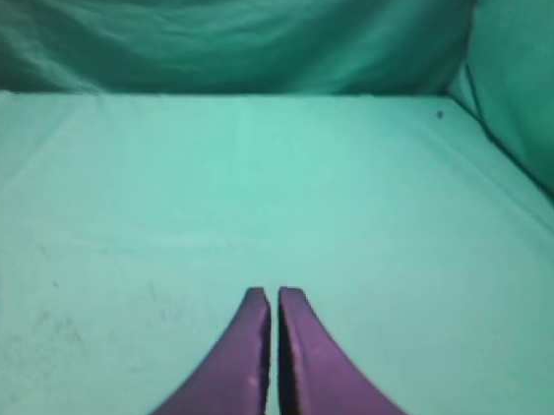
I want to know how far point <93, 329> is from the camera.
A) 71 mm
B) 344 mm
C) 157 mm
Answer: B
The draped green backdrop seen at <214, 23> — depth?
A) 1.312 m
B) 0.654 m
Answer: B
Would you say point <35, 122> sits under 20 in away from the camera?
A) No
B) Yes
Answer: A
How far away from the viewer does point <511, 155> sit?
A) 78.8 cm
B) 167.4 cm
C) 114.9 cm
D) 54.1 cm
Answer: D
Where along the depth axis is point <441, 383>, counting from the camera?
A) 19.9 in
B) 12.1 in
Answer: B
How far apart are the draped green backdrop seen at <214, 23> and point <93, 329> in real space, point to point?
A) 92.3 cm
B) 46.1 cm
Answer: B
